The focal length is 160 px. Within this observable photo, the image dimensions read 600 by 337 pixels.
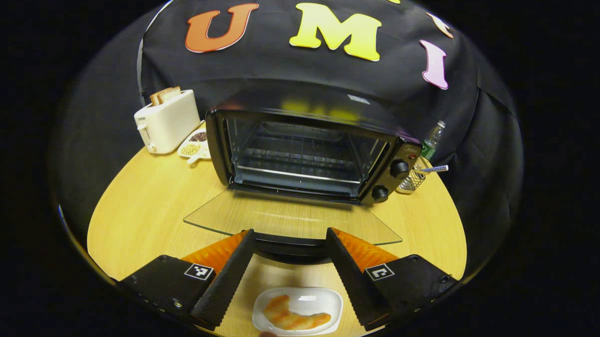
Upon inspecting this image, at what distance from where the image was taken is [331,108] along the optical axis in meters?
0.249

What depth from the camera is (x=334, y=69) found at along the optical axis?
1.586 feet

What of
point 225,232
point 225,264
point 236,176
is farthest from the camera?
point 236,176

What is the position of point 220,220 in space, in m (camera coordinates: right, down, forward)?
(-0.151, 0.113, 0.263)

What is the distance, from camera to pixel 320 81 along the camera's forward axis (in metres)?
0.523

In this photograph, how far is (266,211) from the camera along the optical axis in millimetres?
301

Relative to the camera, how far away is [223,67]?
17.36 inches

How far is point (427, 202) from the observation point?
0.370m

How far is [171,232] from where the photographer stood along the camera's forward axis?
207 mm

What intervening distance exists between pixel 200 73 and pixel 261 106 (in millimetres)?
518

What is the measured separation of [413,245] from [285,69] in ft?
2.406

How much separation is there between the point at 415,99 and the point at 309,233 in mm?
749

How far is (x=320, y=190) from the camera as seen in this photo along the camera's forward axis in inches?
12.50

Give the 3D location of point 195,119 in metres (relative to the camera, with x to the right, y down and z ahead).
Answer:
(-0.370, -0.197, 0.454)

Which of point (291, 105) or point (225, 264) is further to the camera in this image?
point (291, 105)

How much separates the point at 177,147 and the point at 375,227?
1.958 ft

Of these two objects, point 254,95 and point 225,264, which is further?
point 254,95

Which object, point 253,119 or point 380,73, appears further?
point 380,73

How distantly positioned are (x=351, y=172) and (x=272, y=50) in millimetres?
556

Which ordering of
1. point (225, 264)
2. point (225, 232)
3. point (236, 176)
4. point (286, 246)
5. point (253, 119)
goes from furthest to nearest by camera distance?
point (236, 176) → point (225, 232) → point (253, 119) → point (286, 246) → point (225, 264)

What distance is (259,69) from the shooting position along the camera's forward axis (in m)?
0.475

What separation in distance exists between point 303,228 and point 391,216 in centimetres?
22.0

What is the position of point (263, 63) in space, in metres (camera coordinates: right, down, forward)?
(-0.130, -0.442, 0.461)
